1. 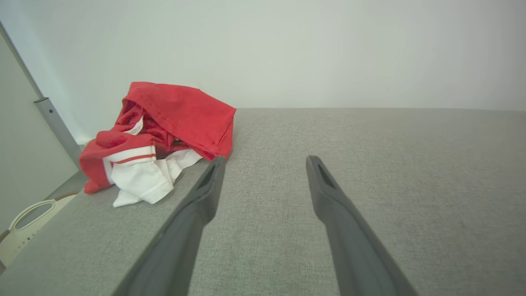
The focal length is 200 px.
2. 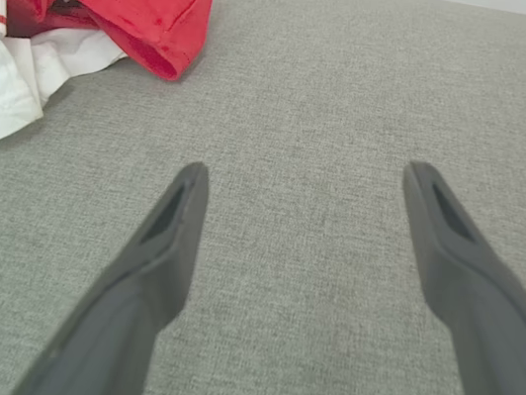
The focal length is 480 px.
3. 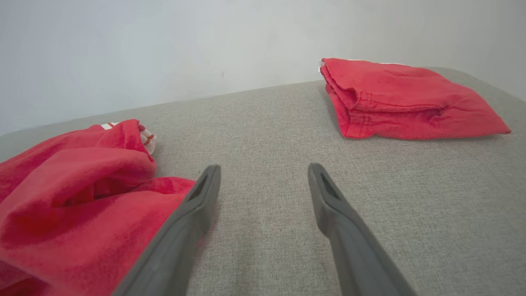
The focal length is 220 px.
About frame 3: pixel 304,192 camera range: 18.5 cm
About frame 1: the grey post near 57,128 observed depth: 66.3 cm
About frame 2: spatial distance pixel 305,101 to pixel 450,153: 8.5 cm
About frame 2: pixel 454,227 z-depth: 8.7 cm
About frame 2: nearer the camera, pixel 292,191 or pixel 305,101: pixel 292,191
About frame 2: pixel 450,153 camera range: 24.1 cm
